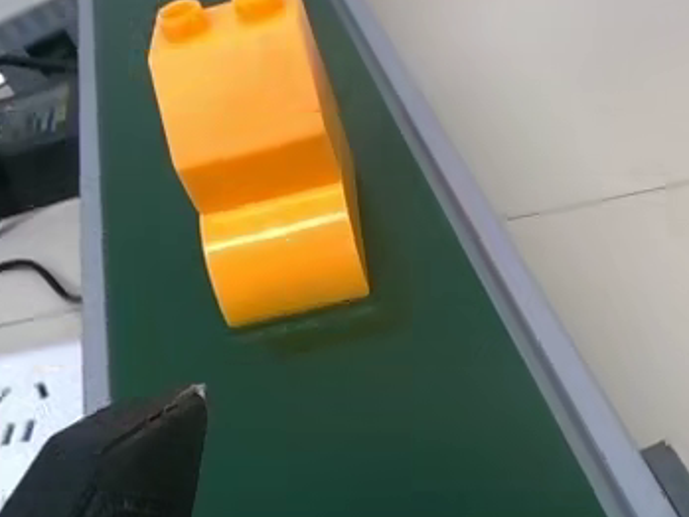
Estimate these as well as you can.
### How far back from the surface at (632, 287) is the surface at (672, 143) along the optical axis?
That's about 3.9cm.

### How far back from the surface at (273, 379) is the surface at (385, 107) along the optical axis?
That's about 6.0cm.

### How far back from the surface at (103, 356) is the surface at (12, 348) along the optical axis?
That's about 12.1cm.

